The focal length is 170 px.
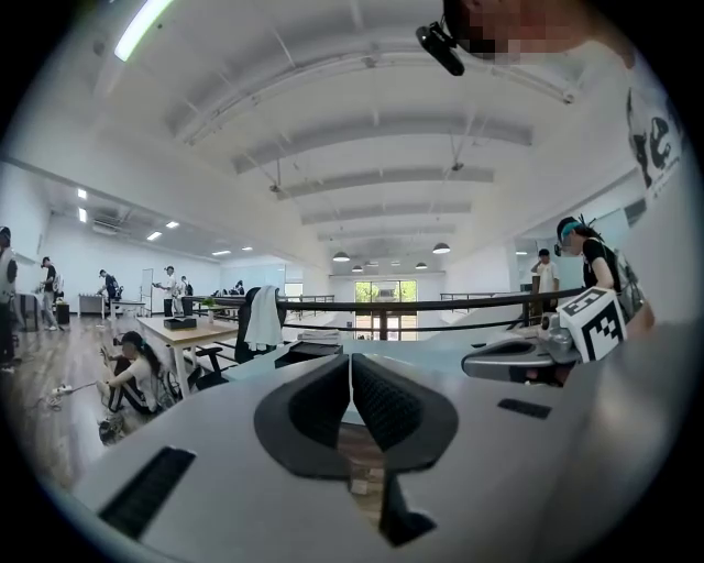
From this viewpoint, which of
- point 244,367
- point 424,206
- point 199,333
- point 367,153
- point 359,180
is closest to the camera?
point 244,367

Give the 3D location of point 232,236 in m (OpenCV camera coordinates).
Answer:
(-2.476, -0.861, 3.014)

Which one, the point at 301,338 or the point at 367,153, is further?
the point at 367,153

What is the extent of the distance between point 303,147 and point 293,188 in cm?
165.7

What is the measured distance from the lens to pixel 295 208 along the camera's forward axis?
4890 mm

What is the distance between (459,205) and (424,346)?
5423 mm

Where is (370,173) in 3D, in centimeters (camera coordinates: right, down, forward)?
(46.6, -248.7, 354.2)

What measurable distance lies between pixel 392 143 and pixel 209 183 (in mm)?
3528

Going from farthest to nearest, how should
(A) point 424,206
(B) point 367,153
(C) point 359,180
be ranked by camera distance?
(A) point 424,206, (C) point 359,180, (B) point 367,153

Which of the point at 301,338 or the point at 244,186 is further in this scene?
the point at 244,186

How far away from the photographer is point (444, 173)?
129.01 inches

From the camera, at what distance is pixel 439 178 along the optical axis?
131.55 inches

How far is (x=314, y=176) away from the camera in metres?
3.55

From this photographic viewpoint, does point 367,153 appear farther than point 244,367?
Yes

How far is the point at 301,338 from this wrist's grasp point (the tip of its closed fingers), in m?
1.09

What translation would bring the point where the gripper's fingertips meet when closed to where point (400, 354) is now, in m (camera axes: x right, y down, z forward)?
(0.272, 0.374, 0.741)

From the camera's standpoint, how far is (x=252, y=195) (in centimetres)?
344.1

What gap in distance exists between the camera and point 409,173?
3.43 metres

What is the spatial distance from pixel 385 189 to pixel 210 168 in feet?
13.25

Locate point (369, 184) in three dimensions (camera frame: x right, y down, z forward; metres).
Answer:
(0.446, -2.255, 3.665)

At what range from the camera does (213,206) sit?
2.48 meters

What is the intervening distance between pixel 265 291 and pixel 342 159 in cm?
316.9

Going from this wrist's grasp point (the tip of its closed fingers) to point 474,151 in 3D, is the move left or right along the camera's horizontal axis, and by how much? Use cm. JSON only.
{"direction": "right", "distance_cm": 248.4}

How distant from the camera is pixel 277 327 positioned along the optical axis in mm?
1281

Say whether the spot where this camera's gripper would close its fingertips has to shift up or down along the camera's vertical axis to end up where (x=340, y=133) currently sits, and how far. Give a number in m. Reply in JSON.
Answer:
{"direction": "up", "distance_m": 2.466}

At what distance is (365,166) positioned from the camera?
3300 mm

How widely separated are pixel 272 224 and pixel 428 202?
4.65 metres
